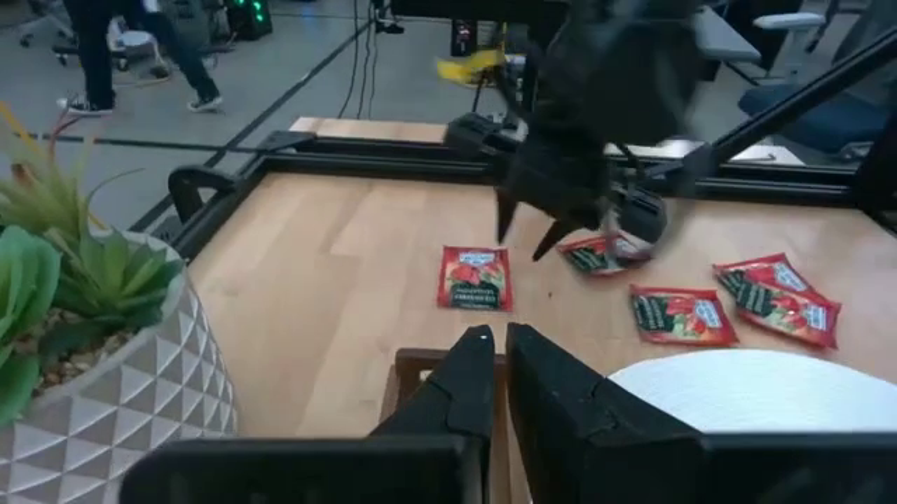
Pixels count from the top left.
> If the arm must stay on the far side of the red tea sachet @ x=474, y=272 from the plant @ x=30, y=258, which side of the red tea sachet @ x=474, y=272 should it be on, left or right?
Right
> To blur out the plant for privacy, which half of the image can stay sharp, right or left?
Right
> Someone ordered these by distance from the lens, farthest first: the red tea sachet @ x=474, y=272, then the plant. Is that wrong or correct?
Correct
